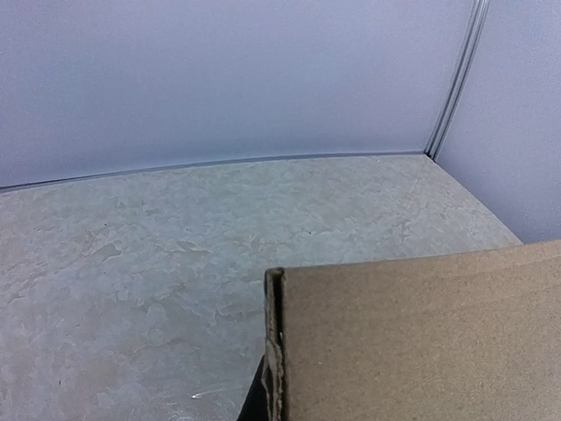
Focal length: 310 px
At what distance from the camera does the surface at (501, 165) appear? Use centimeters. 63.9 centimeters
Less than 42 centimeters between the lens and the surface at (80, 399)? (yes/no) Yes
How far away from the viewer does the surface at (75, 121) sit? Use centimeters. 45.3 centimeters
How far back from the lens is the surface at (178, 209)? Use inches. 18.4 inches
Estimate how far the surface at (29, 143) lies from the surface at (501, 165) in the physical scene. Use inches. 41.1 inches
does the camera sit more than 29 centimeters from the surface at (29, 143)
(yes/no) Yes
